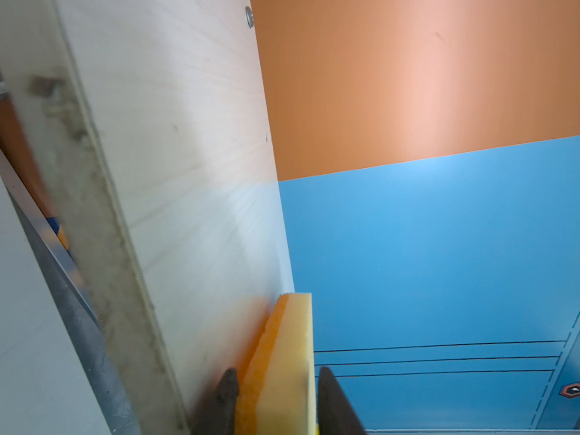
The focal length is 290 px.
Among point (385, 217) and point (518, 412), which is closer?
point (385, 217)

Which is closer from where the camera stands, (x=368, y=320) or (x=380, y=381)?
(x=368, y=320)

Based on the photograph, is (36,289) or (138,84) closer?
(138,84)

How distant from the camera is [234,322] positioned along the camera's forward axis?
11.6 cm

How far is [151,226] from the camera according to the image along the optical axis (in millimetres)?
69

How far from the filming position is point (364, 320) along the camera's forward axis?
1.572ft

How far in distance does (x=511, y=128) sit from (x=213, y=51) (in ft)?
1.093

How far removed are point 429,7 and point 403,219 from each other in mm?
216

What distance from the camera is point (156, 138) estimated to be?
0.249 ft

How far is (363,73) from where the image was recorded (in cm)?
30.0

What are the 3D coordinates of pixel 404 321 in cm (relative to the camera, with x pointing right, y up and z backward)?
(18.6, -15.9, -47.6)

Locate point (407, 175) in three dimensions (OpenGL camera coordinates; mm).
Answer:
(142, 48, -357)

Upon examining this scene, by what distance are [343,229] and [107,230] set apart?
35.1cm

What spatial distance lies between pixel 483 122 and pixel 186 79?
331mm

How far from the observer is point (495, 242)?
39.7 cm

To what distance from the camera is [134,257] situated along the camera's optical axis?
63 mm

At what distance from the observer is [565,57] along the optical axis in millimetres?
286

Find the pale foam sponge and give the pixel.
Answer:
(285, 346)
